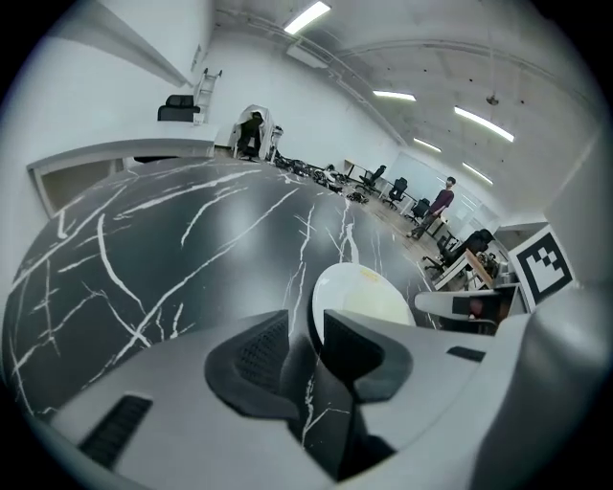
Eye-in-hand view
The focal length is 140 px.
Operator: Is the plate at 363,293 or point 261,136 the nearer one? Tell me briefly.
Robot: The plate at 363,293, I think.
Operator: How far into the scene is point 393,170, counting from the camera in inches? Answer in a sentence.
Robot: The camera is 217.0 inches from point 393,170.
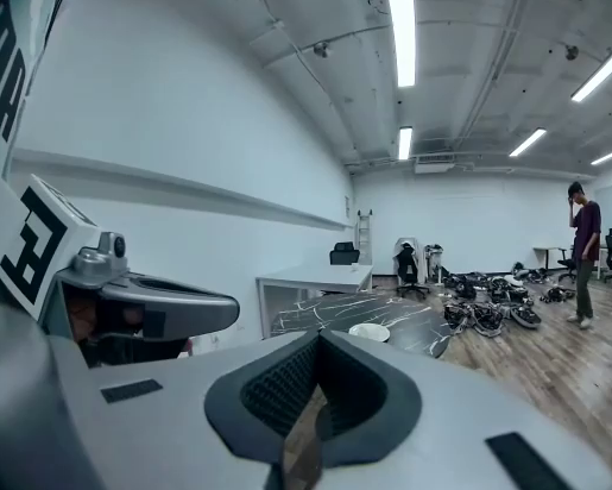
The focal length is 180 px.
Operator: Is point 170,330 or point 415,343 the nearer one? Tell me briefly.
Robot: Point 170,330, I think.
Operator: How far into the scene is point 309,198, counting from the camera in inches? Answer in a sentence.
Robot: The camera is 98.0 inches from point 309,198.
